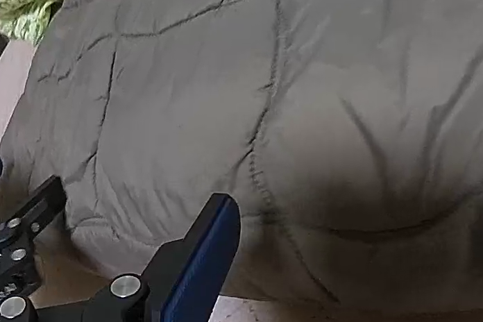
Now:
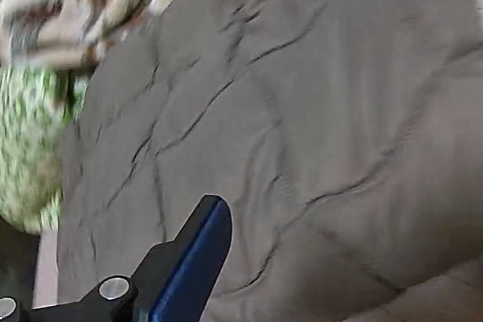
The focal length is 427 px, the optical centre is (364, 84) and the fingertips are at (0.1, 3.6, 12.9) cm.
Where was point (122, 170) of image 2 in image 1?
out of view
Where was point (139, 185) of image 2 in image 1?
[238, 16]
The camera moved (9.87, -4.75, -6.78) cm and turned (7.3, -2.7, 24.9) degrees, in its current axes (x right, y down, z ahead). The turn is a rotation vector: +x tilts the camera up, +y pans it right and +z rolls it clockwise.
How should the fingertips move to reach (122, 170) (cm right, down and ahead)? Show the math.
In image 1: out of view, so can't triangulate
Depth ≈ 26.3 cm
Right of the camera ≈ -17.2 cm
Down from the camera ≈ 6.1 cm
Offset = (right, down, depth) - fingertips = (-17.2, 6.1, 26.3) - (0.1, 3.6, 12.9) = (-17.3, 2.5, 13.4) cm
Between the fingers? no
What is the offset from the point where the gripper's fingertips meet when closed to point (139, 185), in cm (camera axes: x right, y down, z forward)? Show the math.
In image 1: (238, 16)
Lens distortion: too large to triangulate
Depth ≈ 24.6 cm
Right of the camera ≈ -14.8 cm
Down from the camera ≈ 6.6 cm
Offset = (right, down, depth) - fingertips = (-14.8, 6.6, 24.6) - (0.1, 3.6, 12.9) = (-14.9, 3.0, 11.7) cm
Between the fingers? no
